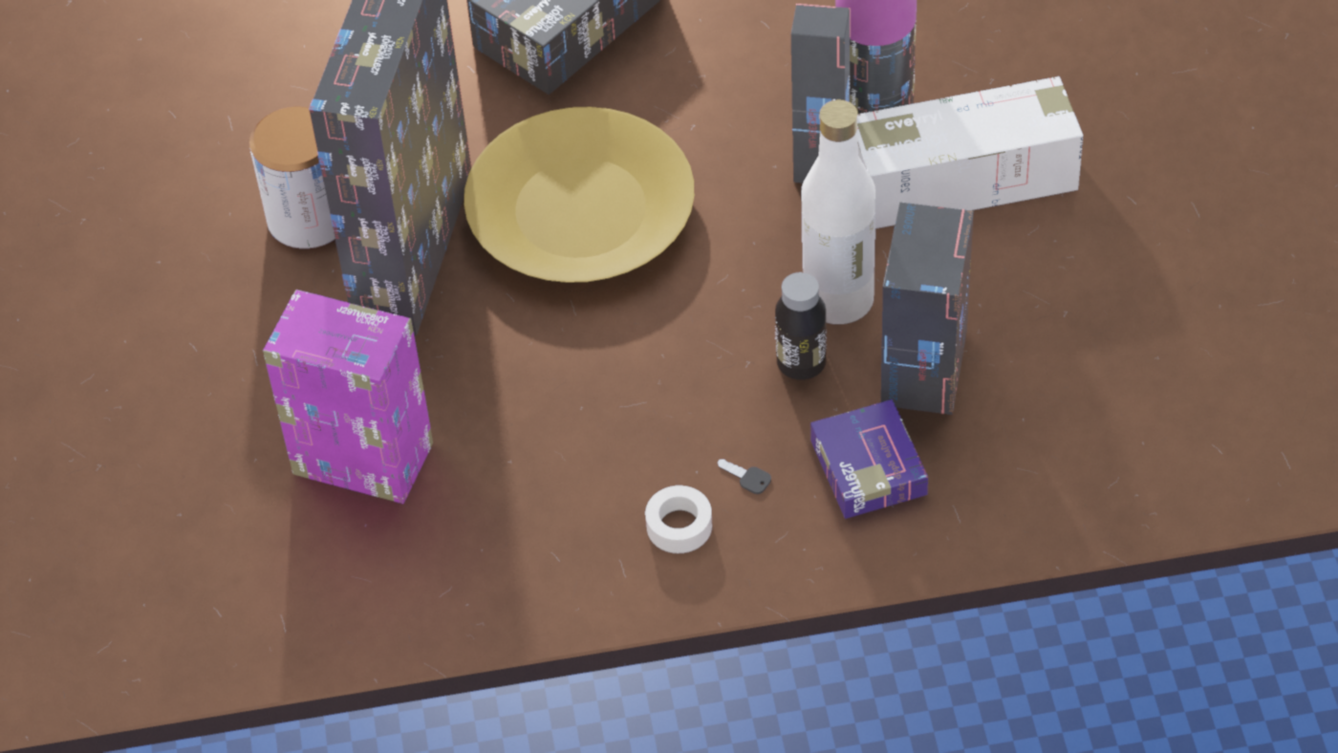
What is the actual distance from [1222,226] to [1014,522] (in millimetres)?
364

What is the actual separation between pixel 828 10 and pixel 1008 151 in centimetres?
20.1

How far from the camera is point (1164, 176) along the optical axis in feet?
8.766

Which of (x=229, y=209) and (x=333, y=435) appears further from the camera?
(x=229, y=209)

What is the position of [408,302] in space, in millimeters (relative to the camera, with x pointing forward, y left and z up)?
(2564, 219, 62)

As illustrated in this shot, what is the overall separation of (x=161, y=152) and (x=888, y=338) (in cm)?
71.4

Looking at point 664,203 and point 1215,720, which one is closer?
point 664,203

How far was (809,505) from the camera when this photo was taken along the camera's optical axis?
2.475 m

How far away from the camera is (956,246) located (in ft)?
7.970

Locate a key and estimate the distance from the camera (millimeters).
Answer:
(748,477), 2491 millimeters

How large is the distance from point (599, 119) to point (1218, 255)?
0.556 m

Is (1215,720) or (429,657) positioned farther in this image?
(1215,720)

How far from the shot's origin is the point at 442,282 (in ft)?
8.644

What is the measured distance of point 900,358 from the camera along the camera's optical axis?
247.7 cm

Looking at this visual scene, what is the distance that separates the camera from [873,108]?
2.679 m

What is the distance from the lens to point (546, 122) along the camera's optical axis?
8.905ft

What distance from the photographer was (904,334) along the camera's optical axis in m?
2.451

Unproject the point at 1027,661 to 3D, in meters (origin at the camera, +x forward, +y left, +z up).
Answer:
(3.410, -0.401, -0.319)
